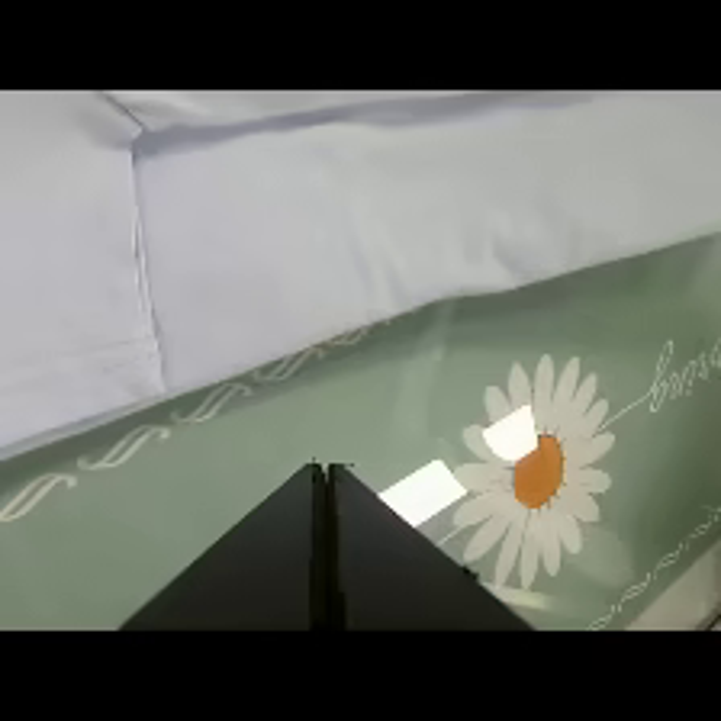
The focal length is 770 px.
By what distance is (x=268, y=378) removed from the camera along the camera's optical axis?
301 mm

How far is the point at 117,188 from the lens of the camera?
25.9cm

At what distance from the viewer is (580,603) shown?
0.429m

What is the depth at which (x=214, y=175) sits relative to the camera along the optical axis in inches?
10.94

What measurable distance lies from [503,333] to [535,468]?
75 millimetres

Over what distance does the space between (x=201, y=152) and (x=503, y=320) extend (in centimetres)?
17.0

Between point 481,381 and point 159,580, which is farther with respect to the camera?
point 481,381

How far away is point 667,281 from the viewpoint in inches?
17.58

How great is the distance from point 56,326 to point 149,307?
0.107 feet

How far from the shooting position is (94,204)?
255 millimetres

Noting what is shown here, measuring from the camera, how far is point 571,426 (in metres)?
0.409

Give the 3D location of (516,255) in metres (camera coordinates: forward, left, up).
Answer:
(0.373, -0.087, 0.057)

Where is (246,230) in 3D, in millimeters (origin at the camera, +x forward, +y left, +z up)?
(288, 33, 53)

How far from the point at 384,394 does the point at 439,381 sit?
0.032m

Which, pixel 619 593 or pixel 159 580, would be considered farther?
pixel 619 593

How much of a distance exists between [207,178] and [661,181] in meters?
0.279

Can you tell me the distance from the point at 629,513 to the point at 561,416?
8.9 cm

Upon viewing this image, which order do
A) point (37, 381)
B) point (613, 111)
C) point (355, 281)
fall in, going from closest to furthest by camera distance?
point (37, 381) < point (355, 281) < point (613, 111)

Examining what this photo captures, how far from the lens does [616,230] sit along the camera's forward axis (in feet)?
1.362

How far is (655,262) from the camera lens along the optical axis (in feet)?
1.434

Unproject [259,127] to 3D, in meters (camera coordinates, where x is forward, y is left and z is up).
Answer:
(0.286, 0.028, 0.091)

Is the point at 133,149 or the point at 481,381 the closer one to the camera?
the point at 133,149

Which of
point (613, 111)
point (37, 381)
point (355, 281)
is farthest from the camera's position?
point (613, 111)
